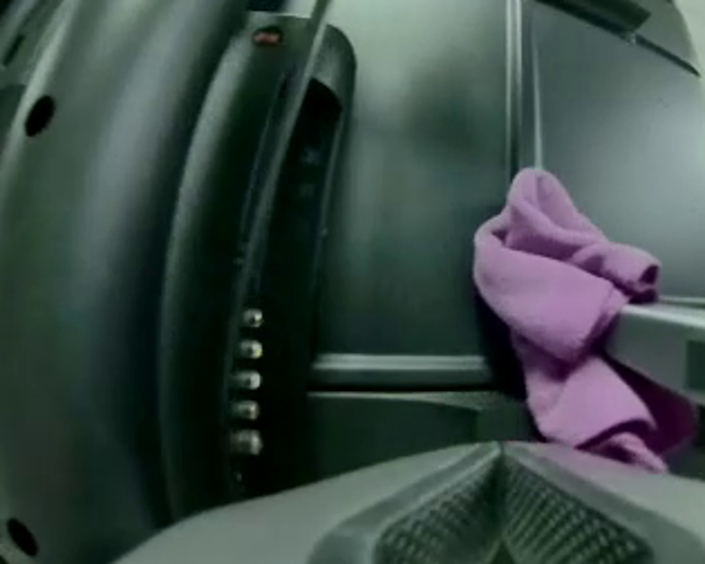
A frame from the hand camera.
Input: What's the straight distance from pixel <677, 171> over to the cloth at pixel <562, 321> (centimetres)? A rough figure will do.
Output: 23 centimetres
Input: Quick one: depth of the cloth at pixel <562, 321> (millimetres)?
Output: 123 millimetres
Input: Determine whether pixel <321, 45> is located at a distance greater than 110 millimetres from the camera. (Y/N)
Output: Y
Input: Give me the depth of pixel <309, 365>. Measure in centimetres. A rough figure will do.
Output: 17 centimetres
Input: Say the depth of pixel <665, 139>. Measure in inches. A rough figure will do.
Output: 8 inches
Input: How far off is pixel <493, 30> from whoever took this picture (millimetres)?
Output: 211 millimetres
